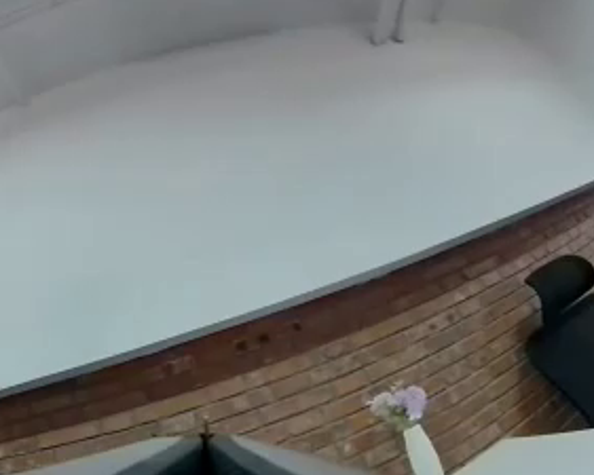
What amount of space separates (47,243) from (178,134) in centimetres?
72.8

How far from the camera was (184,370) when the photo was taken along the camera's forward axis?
90.6 centimetres

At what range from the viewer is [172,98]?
1.482m

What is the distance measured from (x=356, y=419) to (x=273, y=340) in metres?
0.357

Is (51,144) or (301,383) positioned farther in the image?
(51,144)

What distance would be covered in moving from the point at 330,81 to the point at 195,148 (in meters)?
0.855

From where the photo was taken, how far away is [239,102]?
58.75 inches

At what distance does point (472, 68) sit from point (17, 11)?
2.732 meters

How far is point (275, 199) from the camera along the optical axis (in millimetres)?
1158

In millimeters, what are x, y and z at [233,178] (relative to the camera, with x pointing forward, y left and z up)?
(1198, 233, 228)

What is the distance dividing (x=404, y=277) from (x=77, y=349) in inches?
45.53

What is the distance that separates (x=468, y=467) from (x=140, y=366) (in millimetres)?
1100

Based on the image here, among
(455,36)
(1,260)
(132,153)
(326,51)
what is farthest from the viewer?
(455,36)

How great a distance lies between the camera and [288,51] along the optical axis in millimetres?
1843

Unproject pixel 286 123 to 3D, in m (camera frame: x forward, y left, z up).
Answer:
(1.421, 0.034, 0.507)

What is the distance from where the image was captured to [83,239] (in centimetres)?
96.4

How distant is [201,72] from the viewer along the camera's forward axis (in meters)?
1.637

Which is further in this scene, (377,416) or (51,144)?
(51,144)

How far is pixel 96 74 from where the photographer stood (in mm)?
1598

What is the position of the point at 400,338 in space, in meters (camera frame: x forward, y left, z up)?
(1.077, -0.362, -0.334)

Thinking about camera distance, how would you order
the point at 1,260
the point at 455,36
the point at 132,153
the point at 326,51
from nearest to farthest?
the point at 1,260 < the point at 132,153 < the point at 326,51 < the point at 455,36

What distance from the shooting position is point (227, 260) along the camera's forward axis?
991mm

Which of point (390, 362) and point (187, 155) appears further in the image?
point (187, 155)
